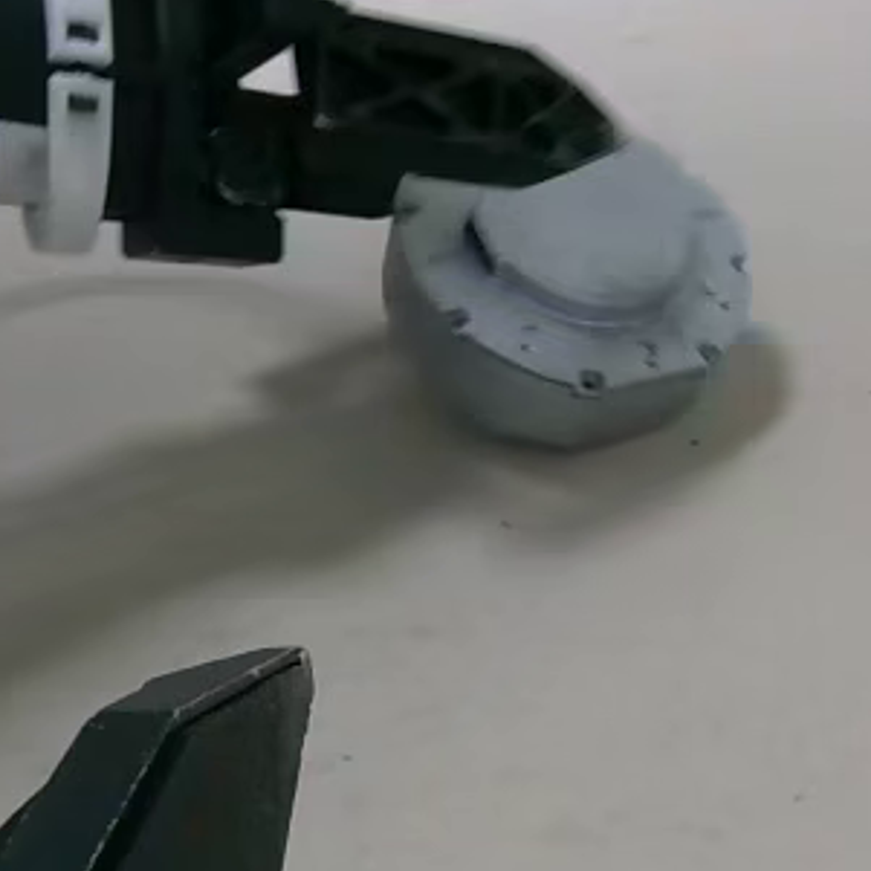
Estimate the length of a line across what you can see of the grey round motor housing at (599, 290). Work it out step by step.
Actual span ≈ 9.0 cm
Edges: (398, 338), (748, 256)
Apparent span = √((748 − 398)² + (338 − 256)²) = 359 px
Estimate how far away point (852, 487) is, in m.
0.266
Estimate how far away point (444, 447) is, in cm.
27.9
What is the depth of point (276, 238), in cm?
23.7
